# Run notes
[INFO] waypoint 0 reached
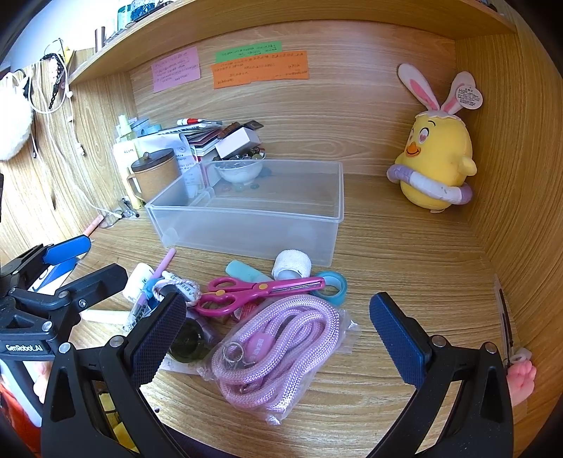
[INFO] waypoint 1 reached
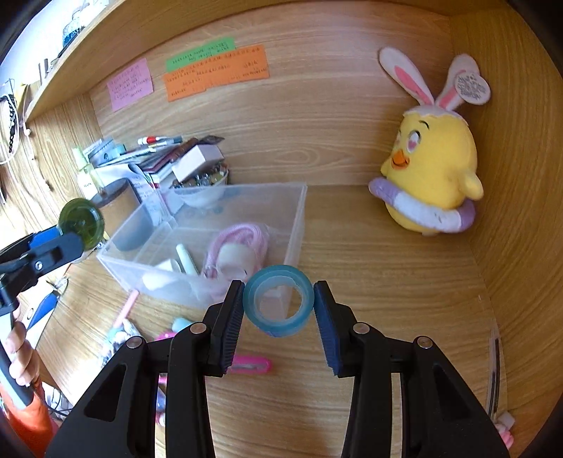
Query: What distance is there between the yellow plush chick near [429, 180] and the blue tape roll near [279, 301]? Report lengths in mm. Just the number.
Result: 209
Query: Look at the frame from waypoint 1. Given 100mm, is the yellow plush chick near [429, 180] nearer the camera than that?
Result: no
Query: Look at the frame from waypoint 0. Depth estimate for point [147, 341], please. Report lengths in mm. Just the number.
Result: 65
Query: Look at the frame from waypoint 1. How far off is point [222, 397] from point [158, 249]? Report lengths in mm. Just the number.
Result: 256
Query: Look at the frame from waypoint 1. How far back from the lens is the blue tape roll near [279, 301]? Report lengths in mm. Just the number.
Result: 180
